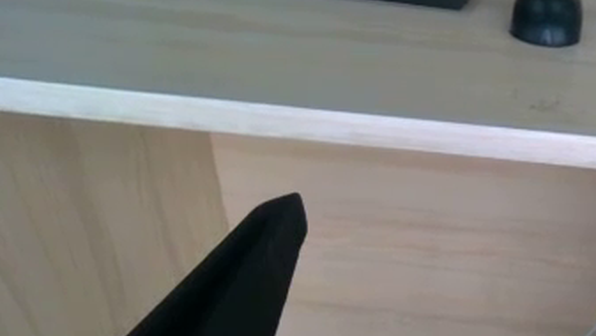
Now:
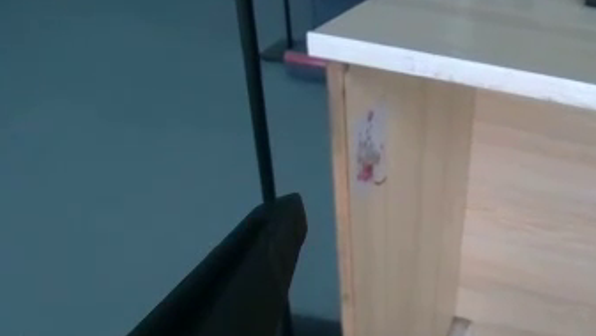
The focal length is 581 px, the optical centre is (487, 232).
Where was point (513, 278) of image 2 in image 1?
[303, 292]
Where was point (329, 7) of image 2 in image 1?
hidden
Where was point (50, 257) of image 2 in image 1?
out of view
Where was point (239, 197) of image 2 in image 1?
hidden
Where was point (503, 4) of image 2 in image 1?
out of view
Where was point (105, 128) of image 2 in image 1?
out of view
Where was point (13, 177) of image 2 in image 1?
out of view
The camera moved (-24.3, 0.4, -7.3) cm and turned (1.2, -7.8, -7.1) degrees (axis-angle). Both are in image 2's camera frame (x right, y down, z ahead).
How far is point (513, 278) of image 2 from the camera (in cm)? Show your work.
Match in image 1: (303, 292)
Lens distortion: small
Corrected for the turn = (303, 292) rotated by (-1.2, 7.8, 7.1) degrees = (380, 284)
Shift in x = 380 - 513 = -133 px
Pixels from centre = 380 - 487 = -107 px
Depth = (focal length * move right - pixels from centre * move ahead) / shift = (581 * (-24.3) - (-107) * (-7.3)) / (-133) = (-14118.3 - 781.1) / (-133) = -14899.4 / (-133) = 112.0 cm
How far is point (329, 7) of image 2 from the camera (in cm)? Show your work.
Match in image 1: hidden, so can't triangulate
Estimated depth ~ 188.7 cm
